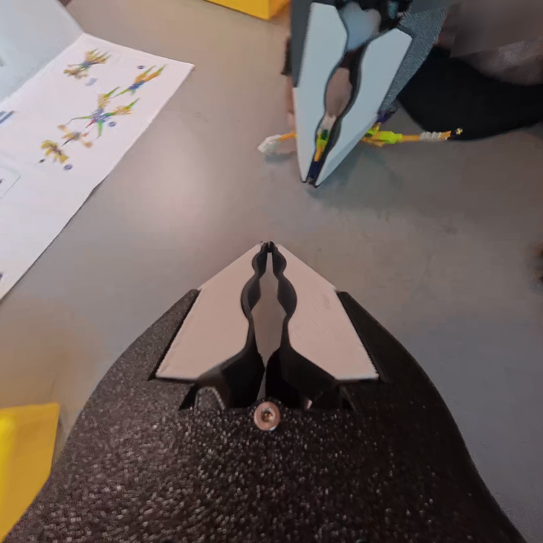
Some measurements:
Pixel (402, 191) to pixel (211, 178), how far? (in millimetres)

Roughly 176 mm.

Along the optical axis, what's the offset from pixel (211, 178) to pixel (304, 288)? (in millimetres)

Roughly -109 mm.

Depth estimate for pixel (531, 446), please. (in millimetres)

Roughly 144 mm.

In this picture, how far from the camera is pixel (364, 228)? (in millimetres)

Roughly 195 mm.

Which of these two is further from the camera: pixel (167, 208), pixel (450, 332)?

Pixel (167, 208).

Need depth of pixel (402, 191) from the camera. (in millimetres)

Roughly 210 mm.

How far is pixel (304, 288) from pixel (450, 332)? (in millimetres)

Roughly 140 mm.

